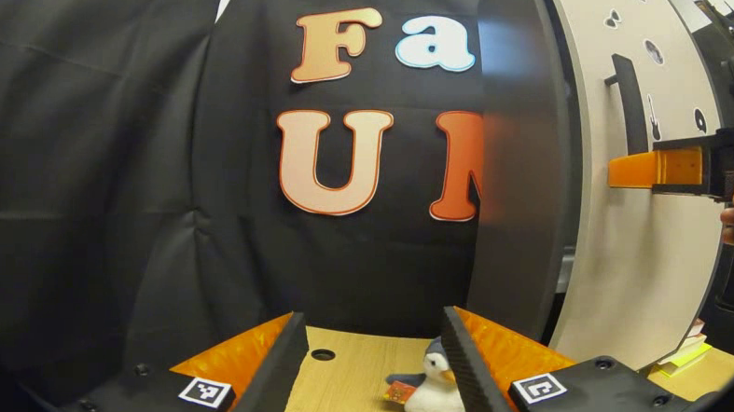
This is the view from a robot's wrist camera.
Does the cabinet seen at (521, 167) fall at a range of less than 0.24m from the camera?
no
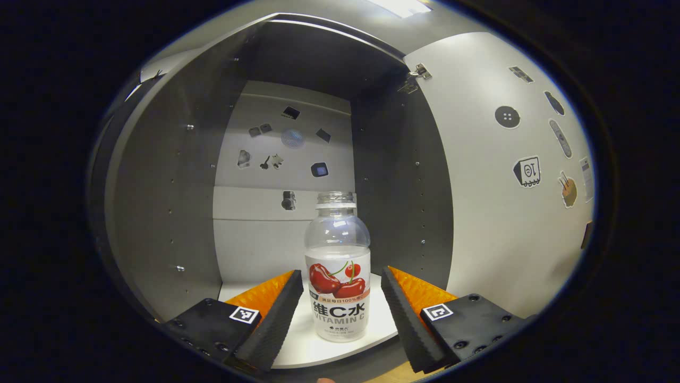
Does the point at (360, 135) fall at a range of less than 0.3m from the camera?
no
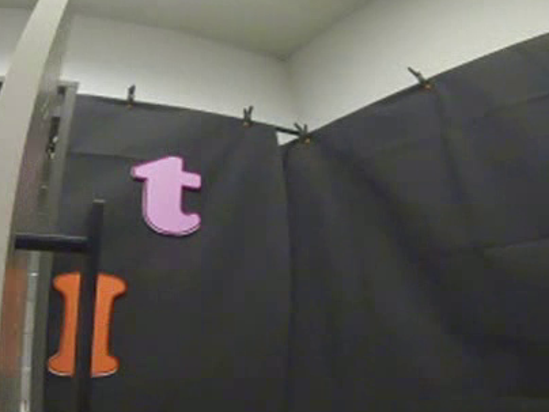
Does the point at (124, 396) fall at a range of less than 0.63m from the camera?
no
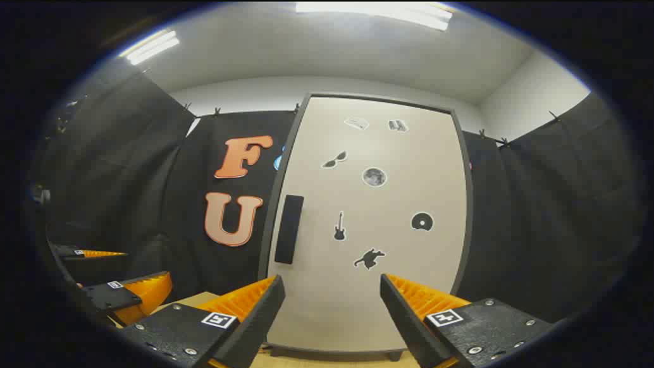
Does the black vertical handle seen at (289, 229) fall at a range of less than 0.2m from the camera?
no
